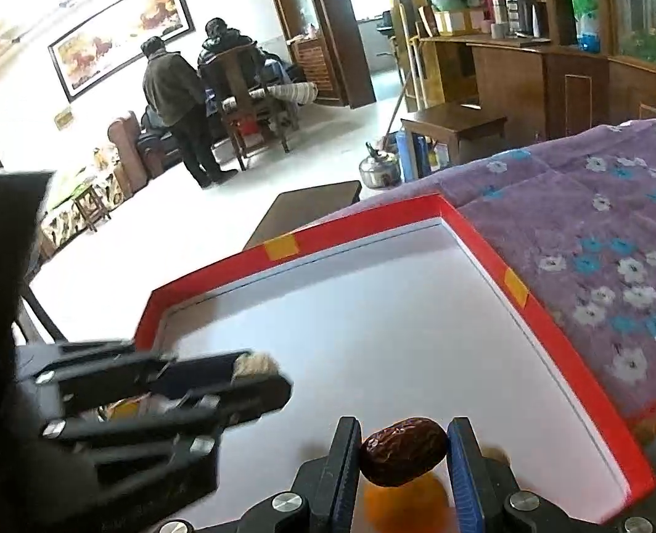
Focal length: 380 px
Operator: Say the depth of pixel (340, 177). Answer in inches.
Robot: 89.0
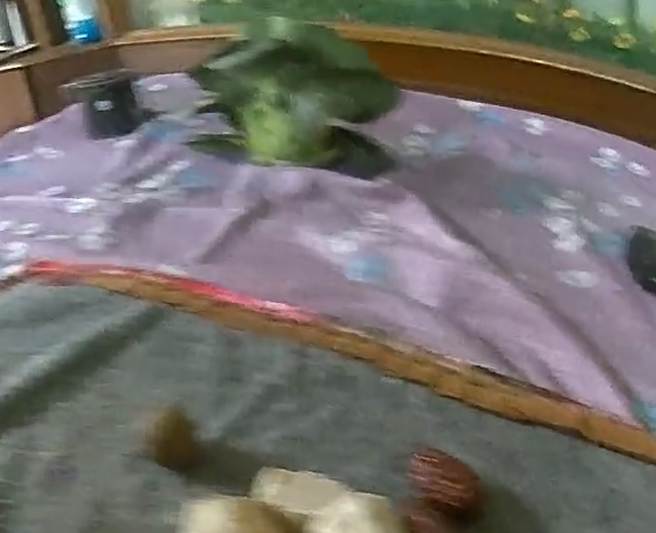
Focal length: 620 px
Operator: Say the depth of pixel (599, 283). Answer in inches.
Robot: 13.7
